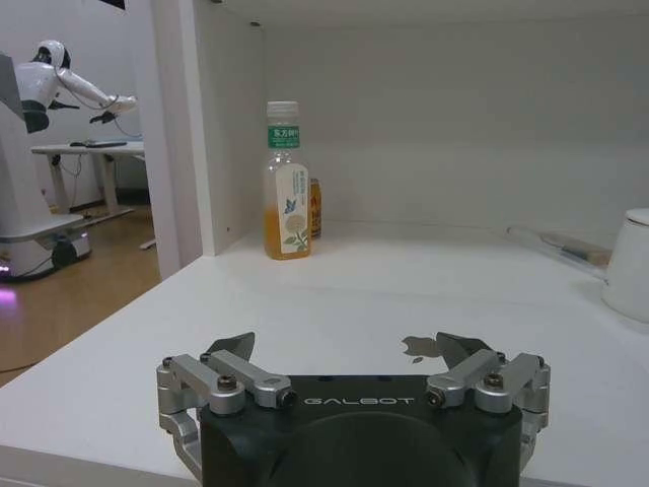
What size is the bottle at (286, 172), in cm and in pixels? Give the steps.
True size ≈ 20.1 cm
Edges: (285, 101), (288, 257)
Size in pixels = sqrt((288 - 285)^2 + (257 - 101)^2) = 156 px
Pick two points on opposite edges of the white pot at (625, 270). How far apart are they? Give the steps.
True size ≈ 9.3 cm
Edges: (625, 219), (625, 315)
Size in pixels = 315 - 219 = 96 px
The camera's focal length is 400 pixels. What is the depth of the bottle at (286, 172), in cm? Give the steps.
Distance = focal length * true size / size in pixels = 400 * 20.1 / 156 = 51.5 cm
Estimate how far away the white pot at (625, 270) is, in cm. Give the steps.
Distance = focal length * true size / size in pixels = 400 * 9.3 / 96 = 38.8 cm
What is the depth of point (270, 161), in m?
0.511
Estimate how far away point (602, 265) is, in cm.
50.2
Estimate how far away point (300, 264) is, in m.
0.531
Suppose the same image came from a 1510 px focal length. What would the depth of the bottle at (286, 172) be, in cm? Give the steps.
Distance = focal length * true size / size in pixels = 1510 * 20.1 / 156 = 194.6 cm
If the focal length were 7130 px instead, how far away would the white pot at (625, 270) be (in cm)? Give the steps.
Distance = focal length * true size / size in pixels = 7130 * 9.3 / 96 = 690.7 cm
